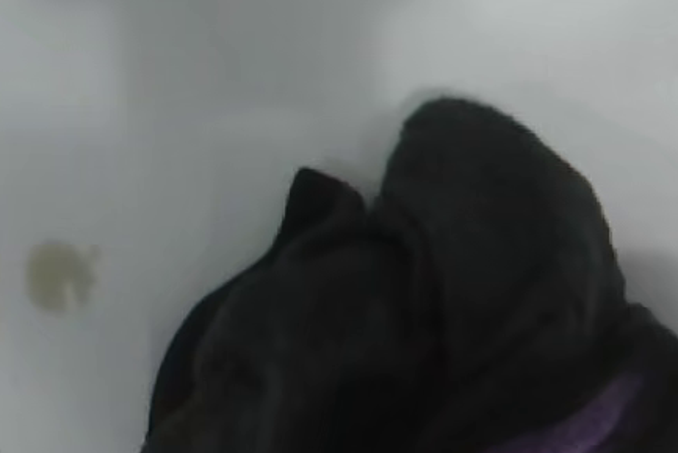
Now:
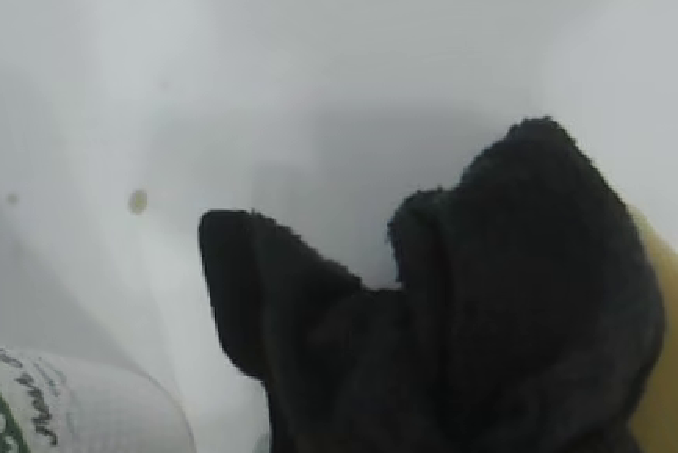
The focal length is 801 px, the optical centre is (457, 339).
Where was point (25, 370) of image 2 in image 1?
out of view
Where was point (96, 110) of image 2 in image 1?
out of view
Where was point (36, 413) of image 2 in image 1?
out of view
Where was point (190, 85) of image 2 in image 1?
out of view
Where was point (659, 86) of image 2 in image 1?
out of view
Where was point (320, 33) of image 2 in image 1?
out of view
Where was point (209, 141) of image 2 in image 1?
out of view
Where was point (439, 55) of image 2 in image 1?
out of view
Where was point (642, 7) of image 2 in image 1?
out of view
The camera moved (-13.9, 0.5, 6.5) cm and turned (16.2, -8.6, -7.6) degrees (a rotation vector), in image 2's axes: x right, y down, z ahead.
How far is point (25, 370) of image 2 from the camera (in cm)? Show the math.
Match in image 1: out of view, so can't triangulate
Depth by eye ≈ 14.5 cm
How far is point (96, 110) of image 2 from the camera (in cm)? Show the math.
Match in image 1: out of view, so can't triangulate
Depth by eye ≈ 20.3 cm
